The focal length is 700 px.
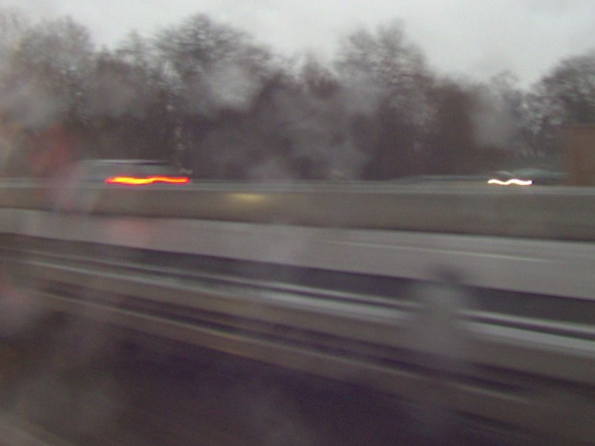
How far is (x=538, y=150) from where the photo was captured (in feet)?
8.64

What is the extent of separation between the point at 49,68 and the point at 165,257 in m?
48.0

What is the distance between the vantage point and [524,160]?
8.80 ft

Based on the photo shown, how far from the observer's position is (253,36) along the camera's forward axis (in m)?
55.0

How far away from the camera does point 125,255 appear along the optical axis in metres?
10.6

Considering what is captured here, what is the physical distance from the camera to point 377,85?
48.8 metres

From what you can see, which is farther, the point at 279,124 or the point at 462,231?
the point at 279,124

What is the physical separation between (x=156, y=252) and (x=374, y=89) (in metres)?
50.0

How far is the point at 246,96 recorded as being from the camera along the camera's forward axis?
49.6 meters

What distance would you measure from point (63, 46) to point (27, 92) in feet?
21.7

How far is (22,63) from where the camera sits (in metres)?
53.9

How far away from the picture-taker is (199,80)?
48025mm

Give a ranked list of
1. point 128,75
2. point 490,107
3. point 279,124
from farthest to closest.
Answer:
1. point 128,75
2. point 490,107
3. point 279,124

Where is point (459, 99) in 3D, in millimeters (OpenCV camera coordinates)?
(12593, -9292, 53659)

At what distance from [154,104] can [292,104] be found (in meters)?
14.1

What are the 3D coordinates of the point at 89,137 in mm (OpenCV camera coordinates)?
(-14597, -5901, 49510)

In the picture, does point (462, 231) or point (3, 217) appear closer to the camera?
point (462, 231)

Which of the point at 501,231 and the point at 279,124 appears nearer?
the point at 501,231

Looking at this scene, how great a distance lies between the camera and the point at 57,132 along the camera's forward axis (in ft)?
164

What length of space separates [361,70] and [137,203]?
145 ft

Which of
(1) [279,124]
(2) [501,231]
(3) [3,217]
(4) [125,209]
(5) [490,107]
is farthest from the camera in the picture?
(5) [490,107]

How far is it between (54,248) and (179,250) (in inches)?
87.4

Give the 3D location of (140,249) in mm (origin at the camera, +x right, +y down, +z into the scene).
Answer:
(-2541, 401, 11543)
